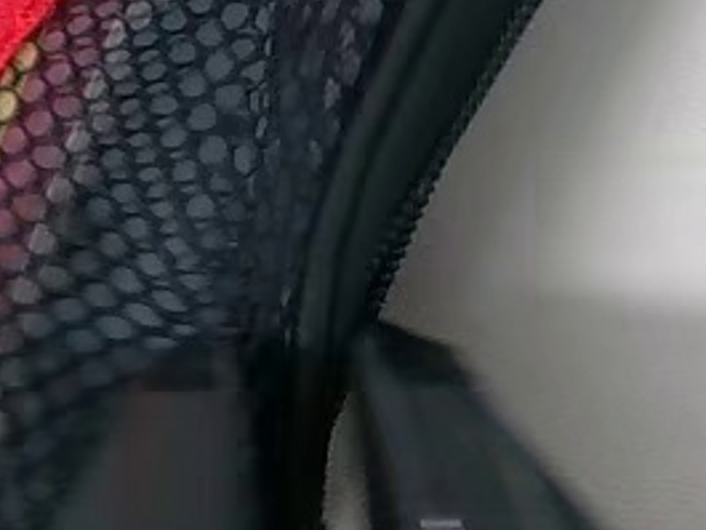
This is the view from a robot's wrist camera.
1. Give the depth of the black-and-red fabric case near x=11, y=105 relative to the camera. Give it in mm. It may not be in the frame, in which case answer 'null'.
It's roughly 107 millimetres from the lens.
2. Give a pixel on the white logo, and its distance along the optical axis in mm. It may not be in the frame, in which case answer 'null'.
null
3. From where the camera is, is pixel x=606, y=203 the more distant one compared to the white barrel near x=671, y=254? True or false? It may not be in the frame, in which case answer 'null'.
null
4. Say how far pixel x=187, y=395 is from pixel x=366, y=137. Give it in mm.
About 30 millimetres apart.
